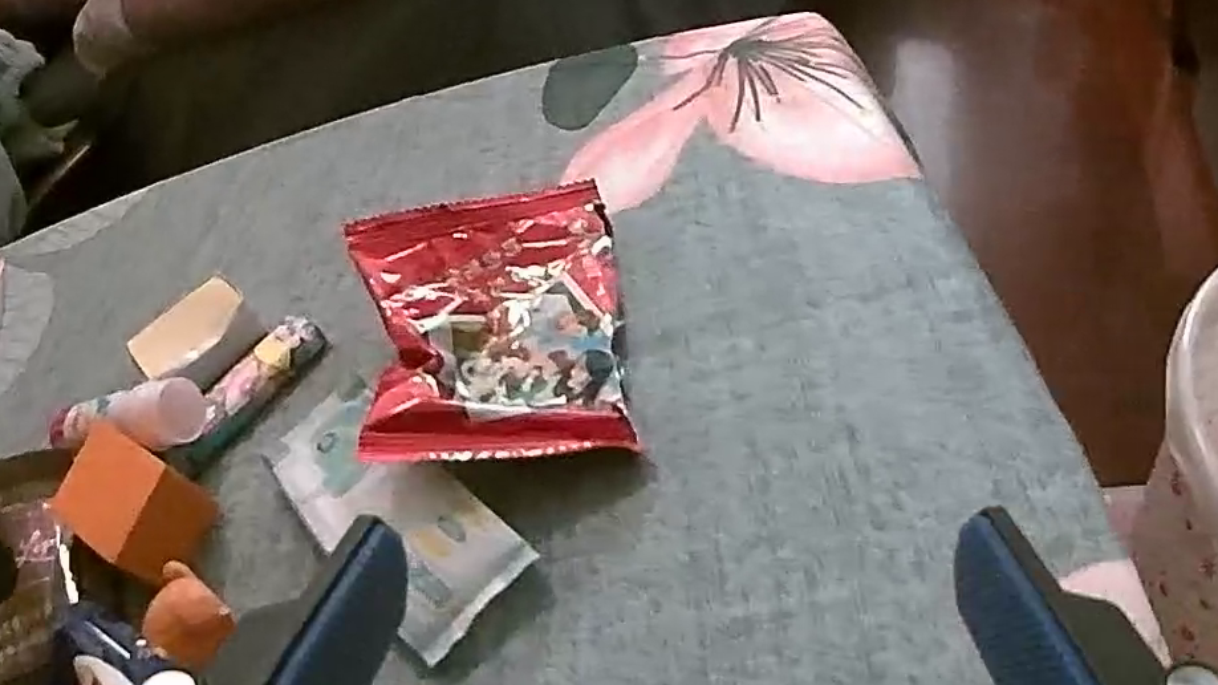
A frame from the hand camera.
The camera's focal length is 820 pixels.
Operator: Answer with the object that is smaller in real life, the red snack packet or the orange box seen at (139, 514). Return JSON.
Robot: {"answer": "orange box"}
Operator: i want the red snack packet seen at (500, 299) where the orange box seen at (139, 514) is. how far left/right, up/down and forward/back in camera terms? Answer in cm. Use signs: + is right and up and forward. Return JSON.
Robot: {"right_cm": -9.7, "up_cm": -6.1, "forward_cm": -6.4}
